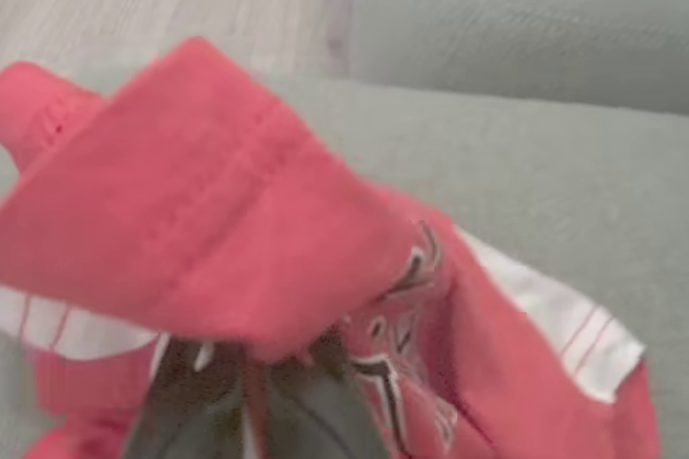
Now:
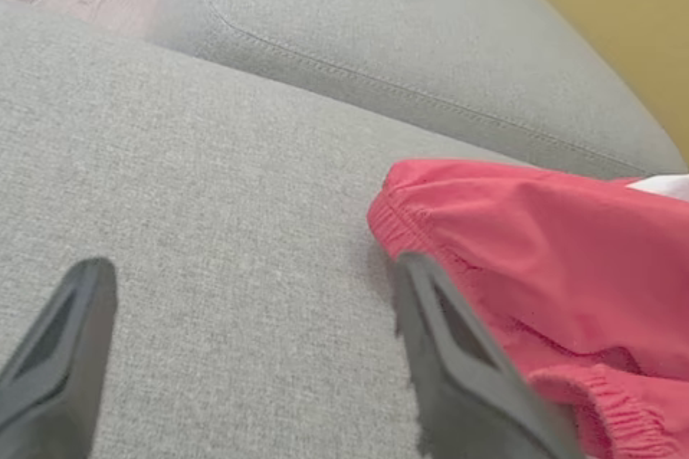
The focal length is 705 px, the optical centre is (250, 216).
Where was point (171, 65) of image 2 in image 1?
[489, 159]
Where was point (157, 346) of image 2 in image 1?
out of view
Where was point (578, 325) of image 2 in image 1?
out of view
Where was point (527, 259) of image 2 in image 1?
out of view
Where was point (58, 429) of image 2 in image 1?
on the gripper
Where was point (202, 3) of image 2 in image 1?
out of view
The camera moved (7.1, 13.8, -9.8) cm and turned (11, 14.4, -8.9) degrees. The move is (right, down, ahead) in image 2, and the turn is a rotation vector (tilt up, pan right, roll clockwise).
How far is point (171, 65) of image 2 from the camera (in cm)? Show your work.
In image 1: (489, 159)
Lens distortion: small
Without the rotation = (489, 159) rotated by (-11, -14.4, 8.9) degrees = (300, 317)
Shift in y = 317 - 65 = 252 px
Pixels from centre = 317 - 216 = 101 px
Depth = (focal length * move down - pixels from centre * move ahead) / shift = (705 * 13.8 - 101 * (-9.8)) / 252 = (9729 - (-989.8)) / 252 = 10718.8 / 252 = 42.5 cm
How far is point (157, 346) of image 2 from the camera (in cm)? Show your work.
In image 1: out of view, so can't triangulate
Depth by eye ~ 23.2 cm
